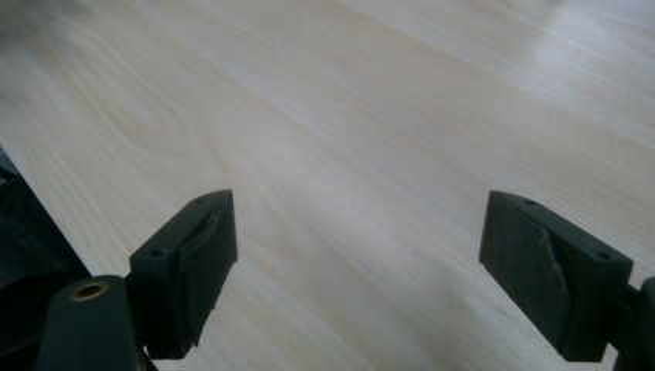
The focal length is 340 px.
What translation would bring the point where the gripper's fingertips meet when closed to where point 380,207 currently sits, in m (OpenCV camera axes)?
(0.013, 0.003, 0.027)

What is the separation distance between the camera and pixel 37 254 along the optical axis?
0.804 feet

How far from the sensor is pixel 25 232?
0.257 meters

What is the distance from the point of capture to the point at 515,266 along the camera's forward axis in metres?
0.081

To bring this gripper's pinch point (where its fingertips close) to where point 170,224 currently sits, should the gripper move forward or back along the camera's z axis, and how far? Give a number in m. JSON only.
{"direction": "back", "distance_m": 0.037}

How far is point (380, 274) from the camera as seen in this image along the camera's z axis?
12.7 centimetres

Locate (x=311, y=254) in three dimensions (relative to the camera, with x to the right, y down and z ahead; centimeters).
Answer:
(-0.6, 2.7, 13.4)

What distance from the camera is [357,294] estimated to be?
12.5cm

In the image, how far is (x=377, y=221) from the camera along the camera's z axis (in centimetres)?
13.7

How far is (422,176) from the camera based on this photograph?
0.472 feet

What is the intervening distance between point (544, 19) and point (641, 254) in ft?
0.416

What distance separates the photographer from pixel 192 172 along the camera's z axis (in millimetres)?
158

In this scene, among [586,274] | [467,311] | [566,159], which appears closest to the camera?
[586,274]

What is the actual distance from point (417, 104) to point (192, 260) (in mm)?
129

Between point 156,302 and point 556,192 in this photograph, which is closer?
point 156,302

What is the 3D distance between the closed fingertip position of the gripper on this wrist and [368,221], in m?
0.028

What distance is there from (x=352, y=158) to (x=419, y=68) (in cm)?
6.2

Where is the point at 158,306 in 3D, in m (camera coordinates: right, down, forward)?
(-0.032, 0.023, 0.064)

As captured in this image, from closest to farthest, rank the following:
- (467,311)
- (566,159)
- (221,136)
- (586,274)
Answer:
(586,274)
(467,311)
(566,159)
(221,136)

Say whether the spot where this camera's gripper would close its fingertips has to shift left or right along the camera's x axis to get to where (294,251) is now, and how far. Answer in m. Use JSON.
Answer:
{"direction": "left", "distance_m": 0.022}

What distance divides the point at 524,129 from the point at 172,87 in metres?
0.179

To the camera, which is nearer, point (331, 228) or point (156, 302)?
point (156, 302)

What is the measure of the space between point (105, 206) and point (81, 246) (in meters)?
0.020

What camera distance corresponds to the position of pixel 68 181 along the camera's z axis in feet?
0.535

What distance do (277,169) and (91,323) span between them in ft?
0.345

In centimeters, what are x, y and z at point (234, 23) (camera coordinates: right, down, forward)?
(-5.6, -9.8, 20.3)

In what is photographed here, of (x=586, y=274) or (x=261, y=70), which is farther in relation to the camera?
(x=261, y=70)
